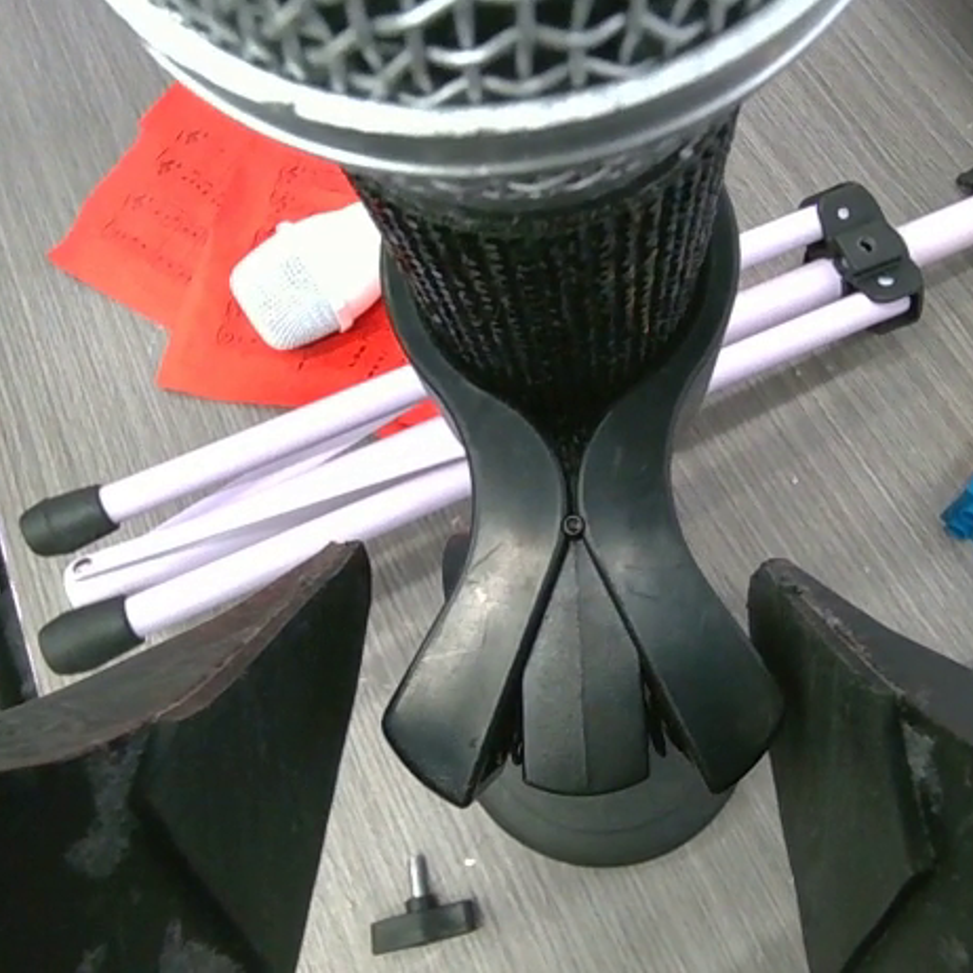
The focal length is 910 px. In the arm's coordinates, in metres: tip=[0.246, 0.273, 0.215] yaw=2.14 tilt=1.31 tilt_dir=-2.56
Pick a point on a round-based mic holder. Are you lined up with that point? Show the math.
Round-based mic holder: at (588, 689)
Going straight down, the gripper lands at: (552, 572)
Error right in the picture ~ 0.006 m
Error up in the picture ~ -0.024 m
Picture right, in the arm's axes = (cos(yaw), sin(yaw)) = (cos(2.14), sin(2.14)) = (-0.539, 0.842)
Picture up, in the arm's axes = (-sin(yaw), cos(yaw)) = (-0.842, -0.539)
Move = error right * picture right + error up * picture up = 0.006 * (-0.539, 0.842) + (-0.024) * (-0.842, -0.539) = (0.017, 0.018) m
Target = tip + move = (0.246, 0.273) + (0.017, 0.018) = (0.263, 0.291) m
Length of the move = sqrt(0.017**2 + 0.018**2) = 0.025 m
Lined up (within 0.02 m)? 0.025 >= 0.02, so no
